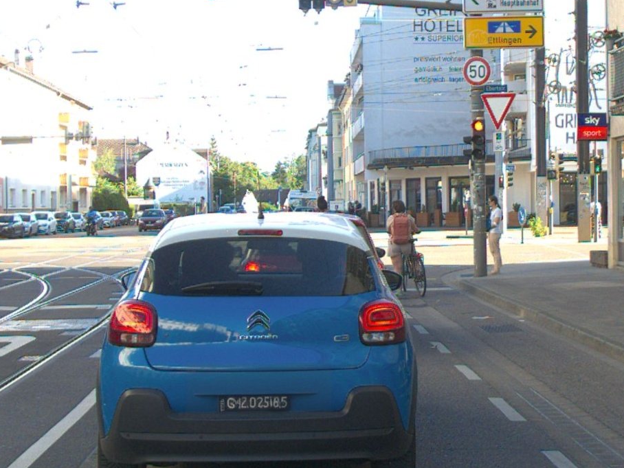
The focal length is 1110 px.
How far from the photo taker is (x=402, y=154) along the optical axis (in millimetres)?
73810

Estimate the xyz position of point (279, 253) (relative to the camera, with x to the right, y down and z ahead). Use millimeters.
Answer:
(-166, 94, 5788)

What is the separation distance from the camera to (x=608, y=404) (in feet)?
28.6

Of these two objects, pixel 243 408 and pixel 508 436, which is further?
pixel 508 436

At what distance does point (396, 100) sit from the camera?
73.7 meters

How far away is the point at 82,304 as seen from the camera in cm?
1771

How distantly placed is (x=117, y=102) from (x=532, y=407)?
34.5 metres

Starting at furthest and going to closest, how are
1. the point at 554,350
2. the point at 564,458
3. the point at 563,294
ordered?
the point at 563,294 > the point at 554,350 > the point at 564,458

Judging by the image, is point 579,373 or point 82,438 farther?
point 579,373

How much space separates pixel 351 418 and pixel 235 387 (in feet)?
1.95

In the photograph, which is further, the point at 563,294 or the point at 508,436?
the point at 563,294

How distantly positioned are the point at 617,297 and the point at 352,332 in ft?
36.8

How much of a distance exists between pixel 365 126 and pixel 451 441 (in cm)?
6699

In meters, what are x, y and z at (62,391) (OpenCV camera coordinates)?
(-2.10, 1.26, 9.54)

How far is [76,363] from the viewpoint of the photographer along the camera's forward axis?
11.3m

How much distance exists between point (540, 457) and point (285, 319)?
230 cm

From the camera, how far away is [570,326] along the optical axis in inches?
522

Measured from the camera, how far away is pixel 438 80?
2904 inches

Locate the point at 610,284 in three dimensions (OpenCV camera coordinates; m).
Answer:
(5.01, 0.80, 18.36)

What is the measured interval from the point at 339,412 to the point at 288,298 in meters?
0.60

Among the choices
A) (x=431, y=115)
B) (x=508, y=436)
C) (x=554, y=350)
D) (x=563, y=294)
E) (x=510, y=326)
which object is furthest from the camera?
(x=431, y=115)

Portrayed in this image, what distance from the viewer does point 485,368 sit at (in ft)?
35.7

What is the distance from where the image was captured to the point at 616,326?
41.9 ft
